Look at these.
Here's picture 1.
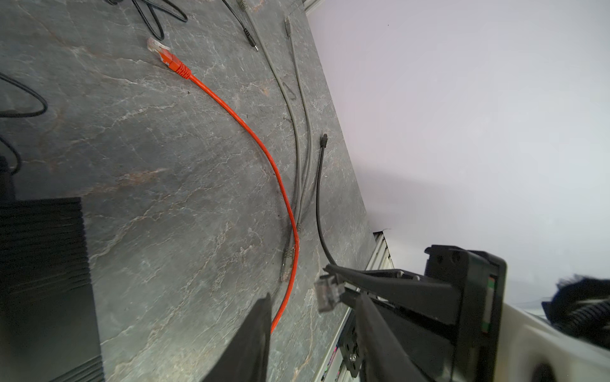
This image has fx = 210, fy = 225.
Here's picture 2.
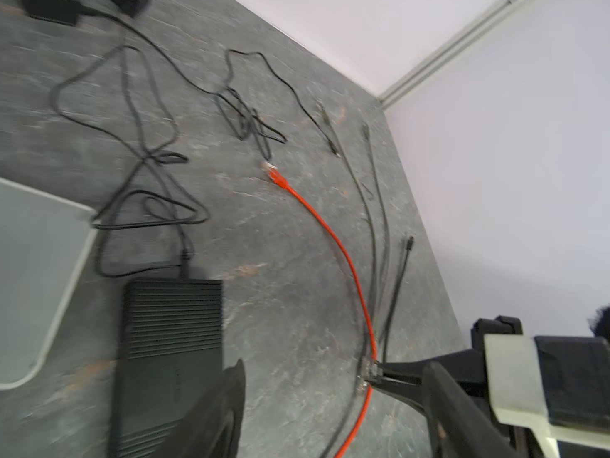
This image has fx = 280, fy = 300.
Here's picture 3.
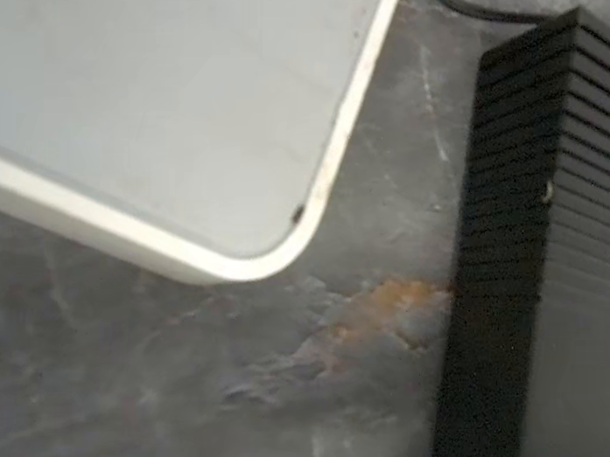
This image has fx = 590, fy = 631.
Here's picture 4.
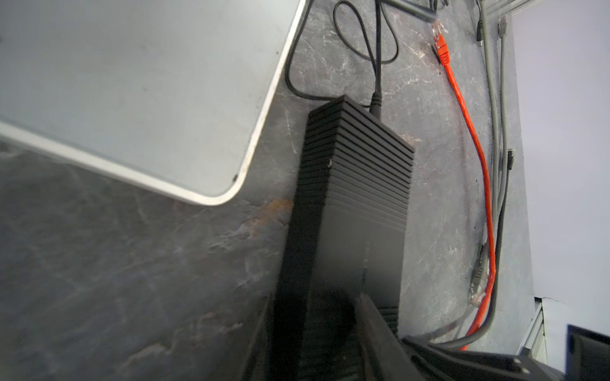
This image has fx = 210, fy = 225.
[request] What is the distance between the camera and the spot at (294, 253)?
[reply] roughly 10.0 cm
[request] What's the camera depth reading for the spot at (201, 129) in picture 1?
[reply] roughly 24.6 cm
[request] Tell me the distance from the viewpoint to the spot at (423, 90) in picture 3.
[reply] roughly 11.7 cm
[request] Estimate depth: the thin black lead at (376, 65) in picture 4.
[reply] roughly 16.2 cm
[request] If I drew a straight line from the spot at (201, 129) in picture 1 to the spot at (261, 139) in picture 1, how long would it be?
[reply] roughly 9.6 cm
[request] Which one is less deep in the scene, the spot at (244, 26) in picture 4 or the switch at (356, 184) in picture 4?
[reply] the spot at (244, 26) in picture 4
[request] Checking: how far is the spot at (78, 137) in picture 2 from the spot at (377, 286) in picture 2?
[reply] roughly 40.1 cm
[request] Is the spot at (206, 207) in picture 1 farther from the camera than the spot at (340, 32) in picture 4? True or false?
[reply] true
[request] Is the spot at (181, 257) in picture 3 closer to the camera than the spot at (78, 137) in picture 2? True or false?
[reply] true
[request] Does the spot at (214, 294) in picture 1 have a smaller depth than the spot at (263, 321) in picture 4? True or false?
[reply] false
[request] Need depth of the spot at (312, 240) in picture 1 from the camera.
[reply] roughly 37.3 cm
